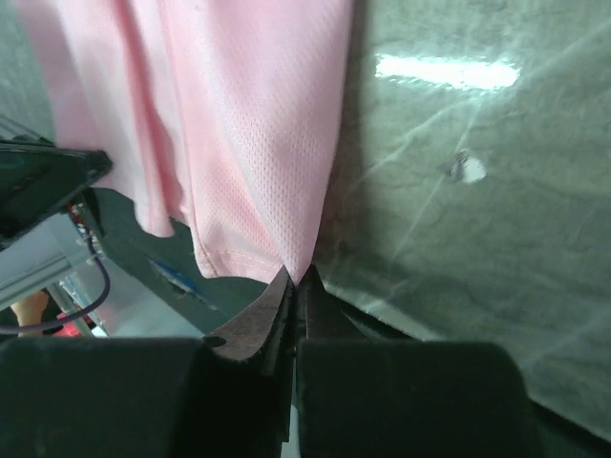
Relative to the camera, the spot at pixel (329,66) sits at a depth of 4 in.
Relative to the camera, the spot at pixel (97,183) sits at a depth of 11 in.
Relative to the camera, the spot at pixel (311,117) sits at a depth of 4 in.
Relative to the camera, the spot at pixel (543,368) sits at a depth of 4 in.
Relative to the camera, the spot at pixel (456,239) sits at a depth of 4 in.
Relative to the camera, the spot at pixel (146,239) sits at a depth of 12 in.
